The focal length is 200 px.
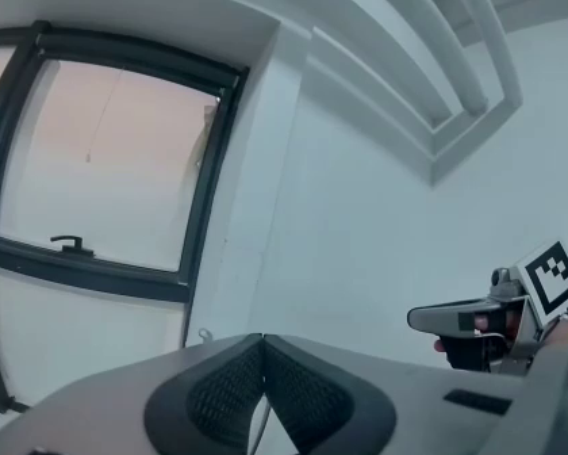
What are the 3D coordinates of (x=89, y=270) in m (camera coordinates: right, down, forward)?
(-0.647, 0.140, 0.503)

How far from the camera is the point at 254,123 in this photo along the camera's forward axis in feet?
1.533

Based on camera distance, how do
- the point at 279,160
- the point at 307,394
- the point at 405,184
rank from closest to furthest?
the point at 307,394, the point at 279,160, the point at 405,184

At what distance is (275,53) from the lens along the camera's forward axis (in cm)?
48.4

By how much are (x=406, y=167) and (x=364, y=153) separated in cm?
31.4

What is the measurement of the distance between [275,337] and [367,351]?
967 mm

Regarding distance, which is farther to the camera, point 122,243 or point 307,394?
point 122,243

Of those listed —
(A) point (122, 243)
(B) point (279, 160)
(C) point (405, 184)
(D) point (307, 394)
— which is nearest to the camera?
(D) point (307, 394)

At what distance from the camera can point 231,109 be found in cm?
70.5

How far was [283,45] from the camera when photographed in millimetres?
494

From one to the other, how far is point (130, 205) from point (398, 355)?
58.68 inches

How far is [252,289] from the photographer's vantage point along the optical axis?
48.9cm

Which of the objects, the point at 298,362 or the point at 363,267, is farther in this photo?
the point at 363,267

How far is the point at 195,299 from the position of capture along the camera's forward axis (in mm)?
632

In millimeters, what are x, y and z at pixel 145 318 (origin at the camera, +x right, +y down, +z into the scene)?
(-525, 351, 635)

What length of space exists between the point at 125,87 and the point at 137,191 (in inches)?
16.18

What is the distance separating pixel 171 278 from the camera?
651mm

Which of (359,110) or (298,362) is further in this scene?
(359,110)

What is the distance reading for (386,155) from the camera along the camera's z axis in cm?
79.8

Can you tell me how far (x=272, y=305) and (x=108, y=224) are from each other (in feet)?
2.072

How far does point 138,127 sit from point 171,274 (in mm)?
554

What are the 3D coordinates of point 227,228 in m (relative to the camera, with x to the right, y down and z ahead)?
(-0.128, 0.001, 0.454)

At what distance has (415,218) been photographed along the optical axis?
0.943 metres
